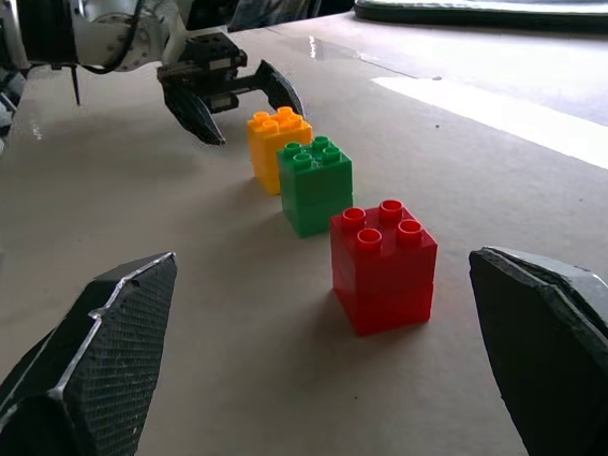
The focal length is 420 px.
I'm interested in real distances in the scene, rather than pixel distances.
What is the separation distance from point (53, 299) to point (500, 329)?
19.2cm

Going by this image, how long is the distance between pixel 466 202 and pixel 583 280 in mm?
167

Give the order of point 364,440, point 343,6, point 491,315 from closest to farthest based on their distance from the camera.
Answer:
point 491,315
point 364,440
point 343,6

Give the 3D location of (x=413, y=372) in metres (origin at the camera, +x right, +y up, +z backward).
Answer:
(0.038, -0.051, -0.151)

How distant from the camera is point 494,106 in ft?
1.125

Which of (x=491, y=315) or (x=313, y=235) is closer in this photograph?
(x=491, y=315)

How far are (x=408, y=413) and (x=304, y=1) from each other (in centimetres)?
92.5

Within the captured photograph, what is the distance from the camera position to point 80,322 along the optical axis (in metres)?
0.066

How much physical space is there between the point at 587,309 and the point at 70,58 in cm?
40.2

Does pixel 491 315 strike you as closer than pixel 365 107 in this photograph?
Yes

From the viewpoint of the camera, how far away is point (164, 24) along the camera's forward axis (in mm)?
352

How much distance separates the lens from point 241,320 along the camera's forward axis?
0.578ft

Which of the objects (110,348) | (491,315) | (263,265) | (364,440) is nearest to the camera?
(110,348)

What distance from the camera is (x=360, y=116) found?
34.6 cm

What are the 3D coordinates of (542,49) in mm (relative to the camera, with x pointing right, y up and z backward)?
(265, 198, -469)

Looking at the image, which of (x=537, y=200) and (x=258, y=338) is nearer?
(x=258, y=338)

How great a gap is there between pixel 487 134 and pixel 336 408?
235mm

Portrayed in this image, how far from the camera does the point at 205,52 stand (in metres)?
0.322

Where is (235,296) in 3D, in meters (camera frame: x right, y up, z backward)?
(-0.031, -0.031, -0.188)

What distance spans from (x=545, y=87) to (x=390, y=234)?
307mm

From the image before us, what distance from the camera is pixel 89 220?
0.814ft

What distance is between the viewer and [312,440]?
13.3cm

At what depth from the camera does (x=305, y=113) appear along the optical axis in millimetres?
360
